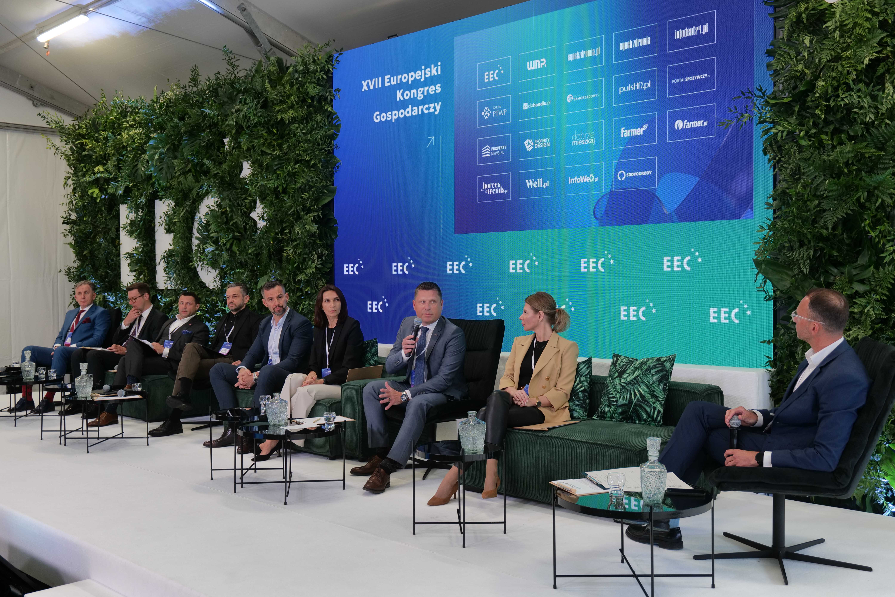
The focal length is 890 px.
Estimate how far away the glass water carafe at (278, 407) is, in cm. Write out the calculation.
Endpoints: (276, 392), (278, 425)
Physical size ~ 19.1 cm
Apparent size = sqrt((278 - 276)**2 + (425 - 392)**2) = 33 px
Depth = focal length * physical size / apparent size = 890 * 19.1 / 33 = 515.1 cm
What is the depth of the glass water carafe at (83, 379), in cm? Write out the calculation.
Endpoints: (83, 362), (83, 399)
Physical size ~ 27.1 cm
Apparent size = 399 - 362 = 37 px
Depth = focal length * physical size / apparent size = 890 * 27.1 / 37 = 651.9 cm
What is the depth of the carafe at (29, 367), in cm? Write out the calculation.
Endpoints: (25, 349), (30, 382)
Physical size ~ 28.9 cm
Apparent size = sqrt((30 - 25)**2 + (382 - 349)**2) = 33 px
Depth = focal length * physical size / apparent size = 890 * 28.9 / 33 = 779.4 cm
